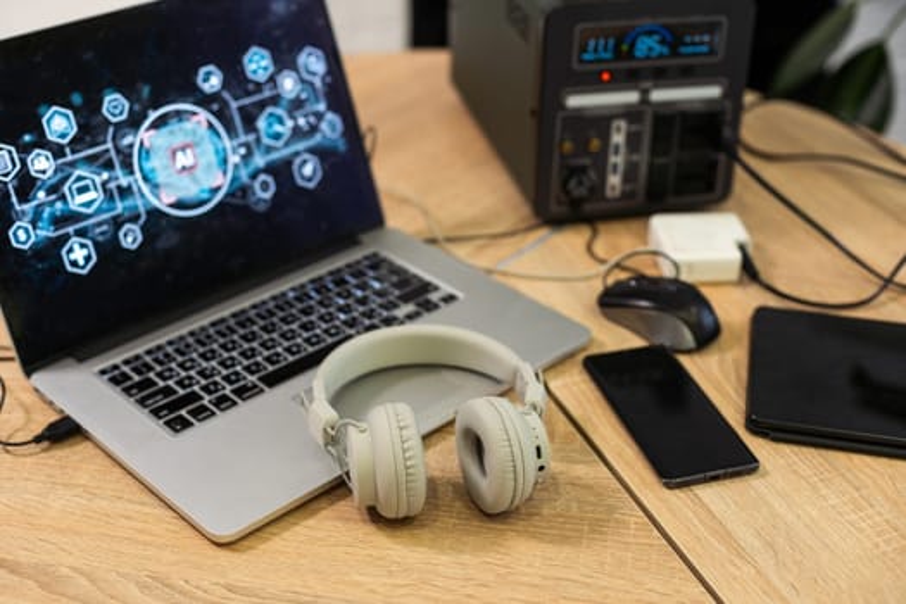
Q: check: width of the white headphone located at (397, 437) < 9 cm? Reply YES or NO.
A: NO
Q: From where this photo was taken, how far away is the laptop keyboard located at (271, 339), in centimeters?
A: 115.8 cm
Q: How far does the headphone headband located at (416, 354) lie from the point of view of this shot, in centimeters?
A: 112.6 cm
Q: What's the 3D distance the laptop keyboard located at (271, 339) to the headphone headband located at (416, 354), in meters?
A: 0.111 m
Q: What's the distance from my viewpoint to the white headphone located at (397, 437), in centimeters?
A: 98.2 cm
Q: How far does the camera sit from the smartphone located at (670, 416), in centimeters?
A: 109.4 cm
